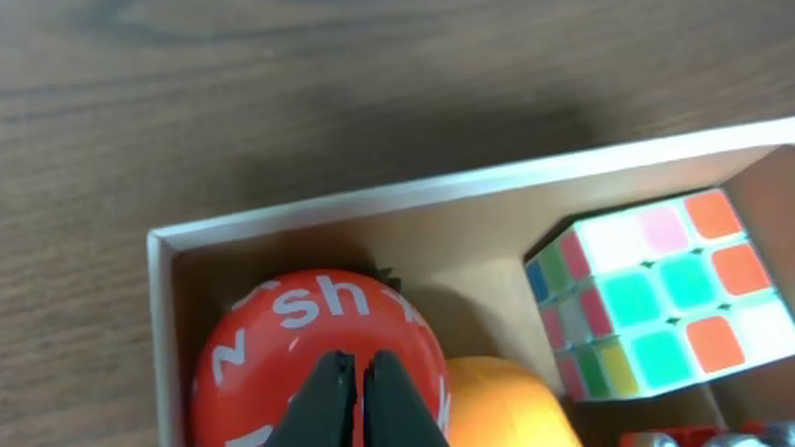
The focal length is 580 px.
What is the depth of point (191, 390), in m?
0.131
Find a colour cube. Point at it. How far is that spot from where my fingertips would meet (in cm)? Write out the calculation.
Where the fingertips would meet: pixel (345, 383), depth ≈ 9.5 cm
Colour cube: pixel (663, 312), depth ≈ 17.8 cm
Ahead = object depth − fingertip depth = 17.8 − 9.5 = 8.3 cm
Right of the fingertips ≈ 9.8 cm
Down from the fingertips ≈ 0.8 cm
Distance = √(ahead² + right² + down²) = √(8.3² + 9.8² + 0.8²) = 12.9 cm
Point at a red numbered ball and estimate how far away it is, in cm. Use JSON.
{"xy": [316, 312], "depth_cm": 12.5}
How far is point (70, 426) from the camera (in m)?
0.214
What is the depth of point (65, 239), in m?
0.243
